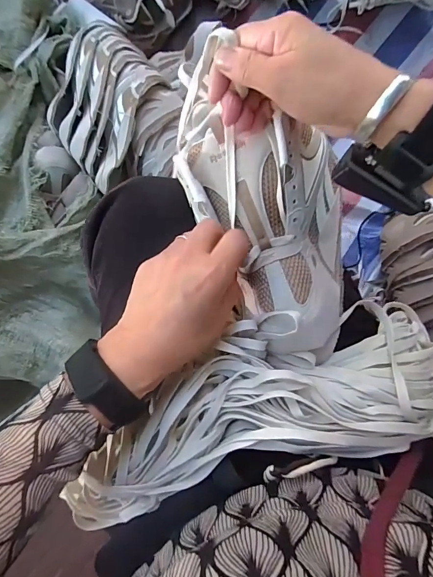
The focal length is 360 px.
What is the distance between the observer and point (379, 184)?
0.272 meters

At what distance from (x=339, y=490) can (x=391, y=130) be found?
0.249m

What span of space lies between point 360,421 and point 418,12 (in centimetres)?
97.2

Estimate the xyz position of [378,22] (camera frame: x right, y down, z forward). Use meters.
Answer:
(0.372, -0.614, 0.789)

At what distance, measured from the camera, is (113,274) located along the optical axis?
1.178ft

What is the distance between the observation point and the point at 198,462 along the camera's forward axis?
30.4 centimetres

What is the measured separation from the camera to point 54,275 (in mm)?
597

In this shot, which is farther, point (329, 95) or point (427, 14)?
point (427, 14)

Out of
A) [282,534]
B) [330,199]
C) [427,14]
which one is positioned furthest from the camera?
[427,14]

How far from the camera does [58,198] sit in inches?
25.42

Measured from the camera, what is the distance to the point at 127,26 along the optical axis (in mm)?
702

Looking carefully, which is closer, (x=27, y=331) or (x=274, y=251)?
(x=274, y=251)

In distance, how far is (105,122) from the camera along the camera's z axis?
57.9cm

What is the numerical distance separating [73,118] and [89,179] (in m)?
0.100

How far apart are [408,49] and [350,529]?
988mm

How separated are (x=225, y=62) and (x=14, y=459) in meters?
0.296

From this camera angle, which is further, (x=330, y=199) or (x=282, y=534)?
(x=330, y=199)

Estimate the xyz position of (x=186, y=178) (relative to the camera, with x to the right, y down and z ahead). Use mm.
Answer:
(-27, -99, 315)

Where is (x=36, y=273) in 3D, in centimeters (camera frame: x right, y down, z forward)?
(-29.4, -2.6, 58.9)

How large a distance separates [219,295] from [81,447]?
13.5cm

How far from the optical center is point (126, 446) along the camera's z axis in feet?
0.980

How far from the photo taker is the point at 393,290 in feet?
2.469

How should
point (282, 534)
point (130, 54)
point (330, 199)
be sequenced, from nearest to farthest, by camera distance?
1. point (282, 534)
2. point (330, 199)
3. point (130, 54)
